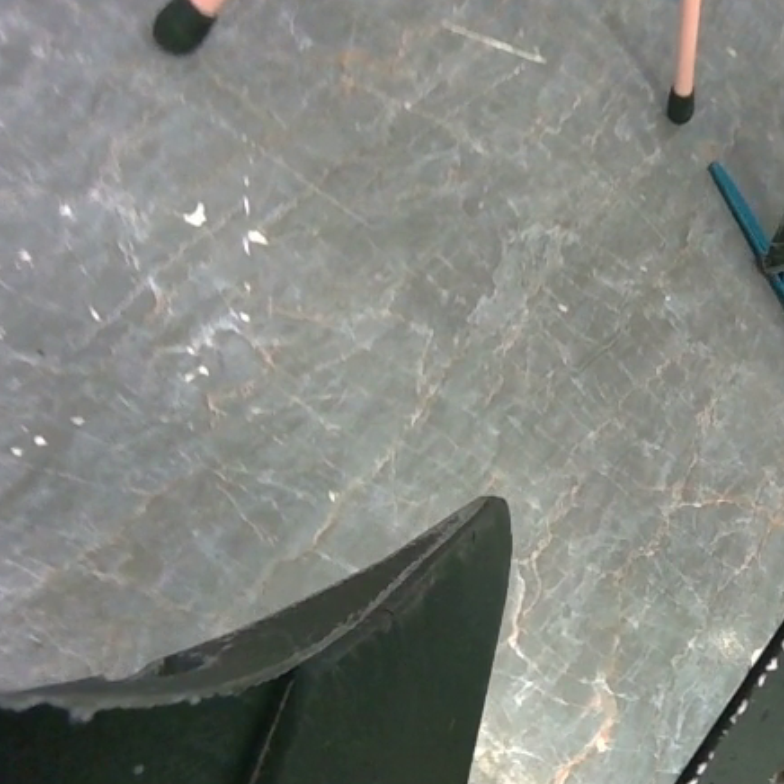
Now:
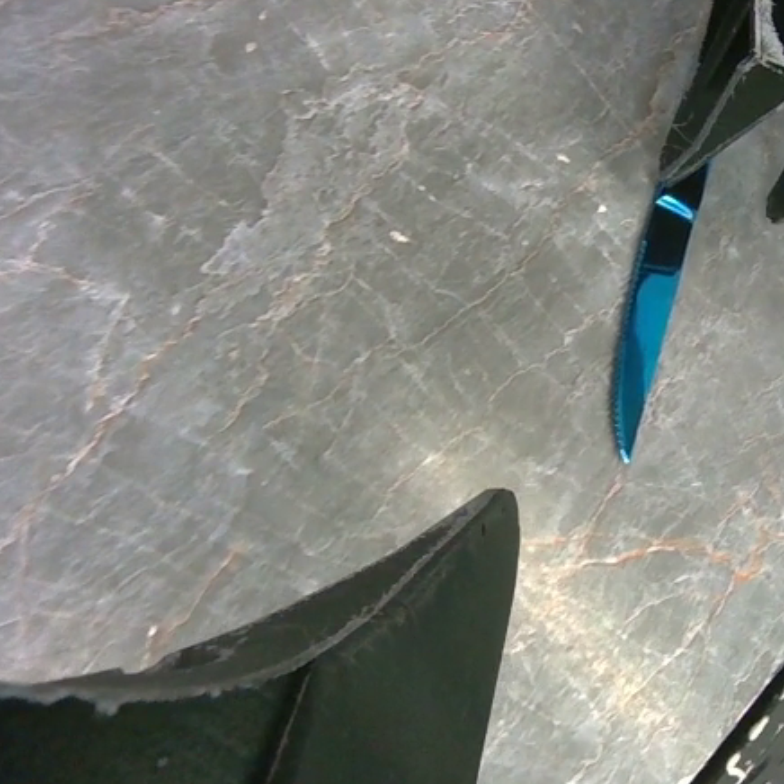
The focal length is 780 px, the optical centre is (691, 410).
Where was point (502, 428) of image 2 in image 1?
[628, 420]
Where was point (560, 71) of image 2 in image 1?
[636, 220]
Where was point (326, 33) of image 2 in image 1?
[516, 197]
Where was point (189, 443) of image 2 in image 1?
[468, 414]
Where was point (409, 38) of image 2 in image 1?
[557, 201]
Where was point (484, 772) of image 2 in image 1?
[640, 628]
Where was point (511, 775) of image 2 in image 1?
[656, 632]
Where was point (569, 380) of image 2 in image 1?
[661, 395]
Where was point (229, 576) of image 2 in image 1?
[493, 491]
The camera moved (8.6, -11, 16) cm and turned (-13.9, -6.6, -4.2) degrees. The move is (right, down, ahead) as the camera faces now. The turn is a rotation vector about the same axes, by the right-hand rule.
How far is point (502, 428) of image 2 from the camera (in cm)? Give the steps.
Match in image 1: (628, 420)
Lens distortion: small
Corrected for the turn = (628, 420) rotated by (13.9, 6.6, 4.2) degrees = (724, 226)
Shift in x = 724 - 502 = 222 px
Pixels from centre = 724 - 691 = 33 px
Depth = (focal length × move right - pixels from centre × move ahead) / shift = (780 × 8.6 - 33 × 16) / 222 = (6708 - 528) / 222 = 6180 / 222 = 27.8 cm
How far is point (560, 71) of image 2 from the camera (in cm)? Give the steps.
Match in image 1: (636, 220)
Lens distortion: small
Corrected for the turn = (636, 220) rotated by (13.9, 6.6, 4.2) degrees = (748, 2)
Shift in x = 748 - 560 = 188 px
Pixels from centre = 748 - 691 = 57 px
Depth = (focal length × move right - pixels from centre × move ahead) / shift = (780 × 8.6 - 57 × 16) / 188 = (6708 - 912) / 188 = 5796 / 188 = 30.8 cm
